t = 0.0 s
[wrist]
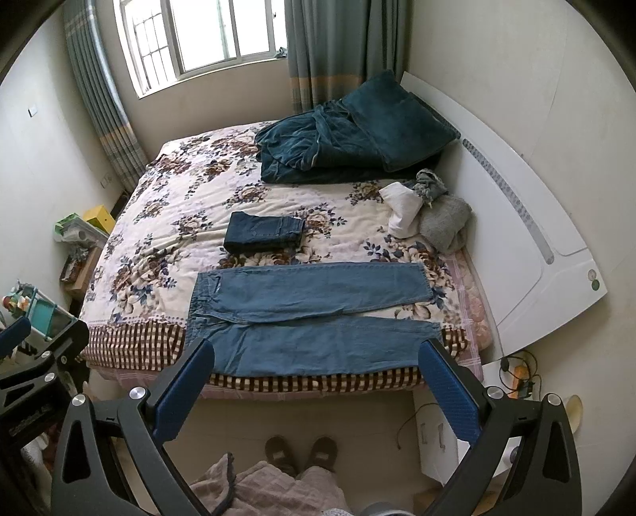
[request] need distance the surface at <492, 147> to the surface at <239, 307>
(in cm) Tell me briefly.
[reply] My estimate is 123.4 cm.
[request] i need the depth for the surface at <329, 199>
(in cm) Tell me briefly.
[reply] The surface at <329, 199> sits about 116.9 cm away.
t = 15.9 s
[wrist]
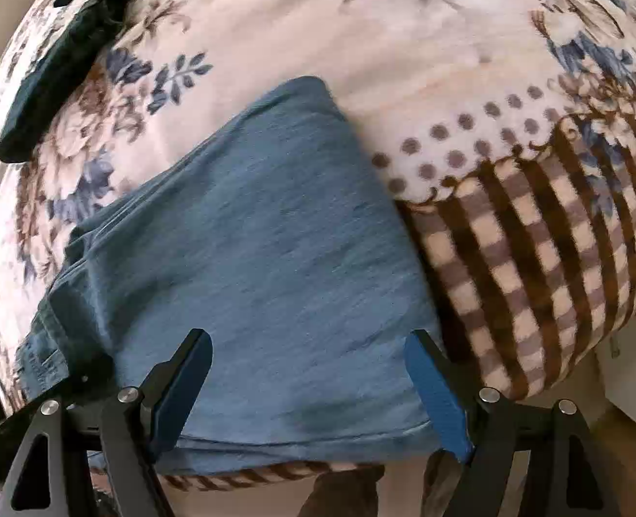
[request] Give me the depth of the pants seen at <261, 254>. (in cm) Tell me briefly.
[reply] About 16.4 cm from the camera.
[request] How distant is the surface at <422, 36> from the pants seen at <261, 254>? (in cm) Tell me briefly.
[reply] approx 19.0 cm
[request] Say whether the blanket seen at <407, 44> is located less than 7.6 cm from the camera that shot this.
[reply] No
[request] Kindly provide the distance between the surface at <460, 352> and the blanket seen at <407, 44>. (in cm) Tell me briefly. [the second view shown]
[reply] Around 20.8 cm.
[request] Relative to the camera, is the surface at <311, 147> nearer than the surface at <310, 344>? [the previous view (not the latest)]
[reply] No
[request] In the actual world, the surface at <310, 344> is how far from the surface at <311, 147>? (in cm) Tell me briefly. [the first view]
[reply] I get 95.3 cm.
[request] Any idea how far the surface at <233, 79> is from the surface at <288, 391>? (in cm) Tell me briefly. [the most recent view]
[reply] Close to 22.8 cm.
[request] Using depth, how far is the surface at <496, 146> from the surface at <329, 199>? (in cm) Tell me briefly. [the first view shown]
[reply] roughly 84.7 cm
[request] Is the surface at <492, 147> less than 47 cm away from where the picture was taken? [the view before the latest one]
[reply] No
